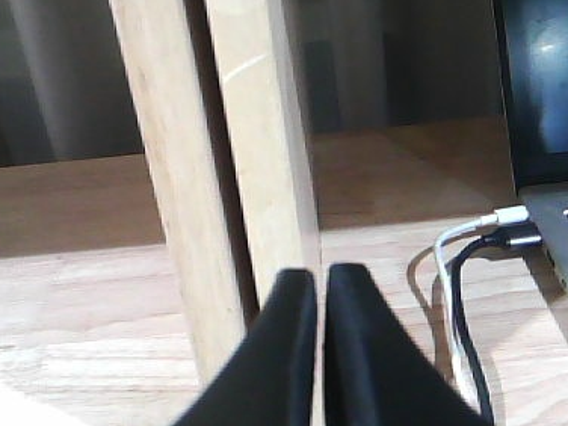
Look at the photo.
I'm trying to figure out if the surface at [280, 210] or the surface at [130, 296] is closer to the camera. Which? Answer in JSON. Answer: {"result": "surface at [280, 210]"}
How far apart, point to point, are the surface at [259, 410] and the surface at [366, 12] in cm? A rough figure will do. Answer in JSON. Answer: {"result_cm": 54}
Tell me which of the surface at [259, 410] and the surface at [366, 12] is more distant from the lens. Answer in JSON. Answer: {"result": "surface at [366, 12]"}
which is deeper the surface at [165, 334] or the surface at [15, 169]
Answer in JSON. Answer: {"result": "surface at [15, 169]"}
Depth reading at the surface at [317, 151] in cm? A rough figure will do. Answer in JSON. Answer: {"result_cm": 54}
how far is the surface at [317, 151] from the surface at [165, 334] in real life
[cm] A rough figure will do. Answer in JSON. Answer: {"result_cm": 21}
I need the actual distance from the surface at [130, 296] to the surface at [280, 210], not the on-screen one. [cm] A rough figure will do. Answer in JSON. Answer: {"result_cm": 20}
